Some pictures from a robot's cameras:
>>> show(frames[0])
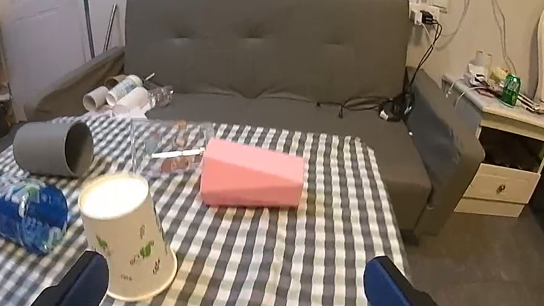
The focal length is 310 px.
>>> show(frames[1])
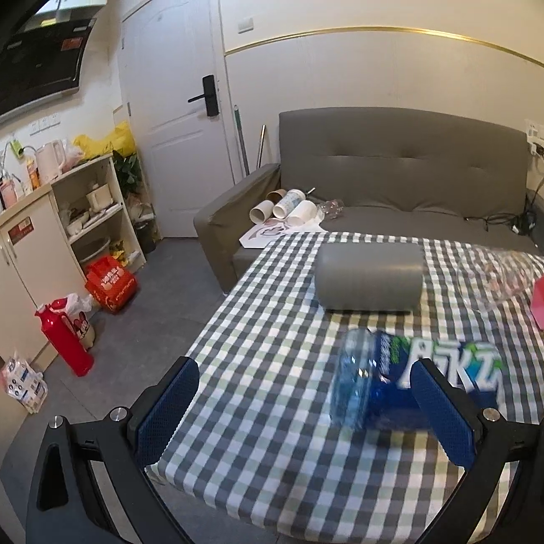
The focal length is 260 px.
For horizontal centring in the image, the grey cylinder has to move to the left.
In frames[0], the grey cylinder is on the left.
